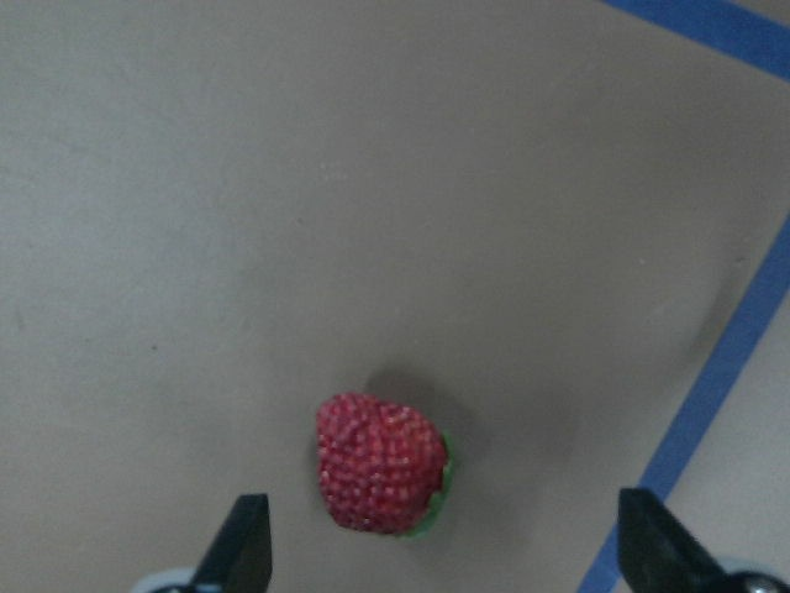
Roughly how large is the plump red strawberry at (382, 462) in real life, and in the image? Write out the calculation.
True size ≈ 2.9 cm
Edges: (382, 402), (382, 533)
Size in the image = 533 - 402 = 131 px
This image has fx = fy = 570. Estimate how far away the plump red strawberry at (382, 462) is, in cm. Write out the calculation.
Distance from the camera = focal length * true size / size in the image = 570 * 2.9 / 131 = 12.6 cm
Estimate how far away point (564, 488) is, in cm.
15.9
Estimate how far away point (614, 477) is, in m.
0.16
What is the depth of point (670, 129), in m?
0.13
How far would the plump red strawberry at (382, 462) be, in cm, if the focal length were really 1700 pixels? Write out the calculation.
Distance from the camera = focal length * true size / size in the image = 1700 * 2.9 / 131 = 37.6 cm
